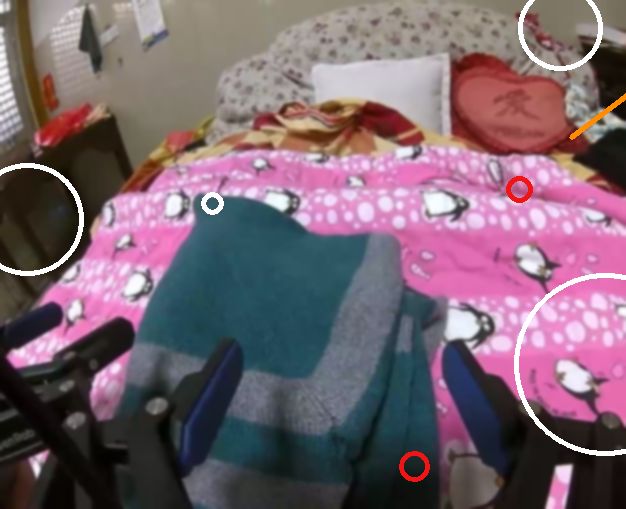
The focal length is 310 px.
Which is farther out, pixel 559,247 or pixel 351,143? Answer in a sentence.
Pixel 351,143 is the farther one.

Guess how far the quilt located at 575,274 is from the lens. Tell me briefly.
About 223 millimeters from the camera.

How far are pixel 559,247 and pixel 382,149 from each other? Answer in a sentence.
It's about 453 millimeters.

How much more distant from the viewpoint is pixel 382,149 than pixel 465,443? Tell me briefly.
Approximately 470 millimeters.

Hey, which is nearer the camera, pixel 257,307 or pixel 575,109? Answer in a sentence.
Pixel 257,307 is nearer the lens.

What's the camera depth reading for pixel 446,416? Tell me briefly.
Somewhere near 173 millimeters.

